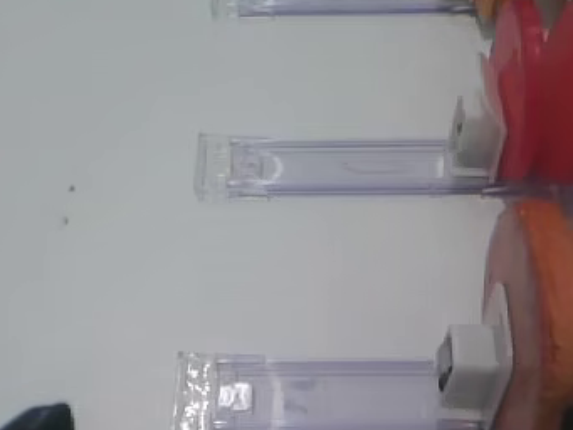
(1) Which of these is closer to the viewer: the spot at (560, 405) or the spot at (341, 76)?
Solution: spot at (560, 405)
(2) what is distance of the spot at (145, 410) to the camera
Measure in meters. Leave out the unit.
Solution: 0.337
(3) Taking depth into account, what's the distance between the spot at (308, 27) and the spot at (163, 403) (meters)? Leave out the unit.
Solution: 0.243
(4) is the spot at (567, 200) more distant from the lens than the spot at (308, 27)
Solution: No.
